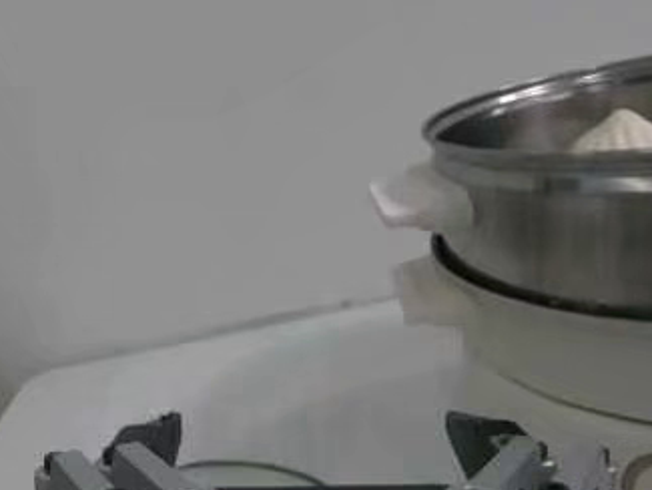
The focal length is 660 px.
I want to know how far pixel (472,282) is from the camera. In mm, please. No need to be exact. 357
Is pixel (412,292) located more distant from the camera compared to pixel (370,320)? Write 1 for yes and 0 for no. 0
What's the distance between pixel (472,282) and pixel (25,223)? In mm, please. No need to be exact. 497
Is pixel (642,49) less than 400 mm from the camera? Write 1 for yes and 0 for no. 0
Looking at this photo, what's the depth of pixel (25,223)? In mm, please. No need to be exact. 663
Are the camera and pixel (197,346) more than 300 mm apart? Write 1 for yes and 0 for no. 1
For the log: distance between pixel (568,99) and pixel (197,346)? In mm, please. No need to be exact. 431
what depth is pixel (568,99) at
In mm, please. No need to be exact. 492
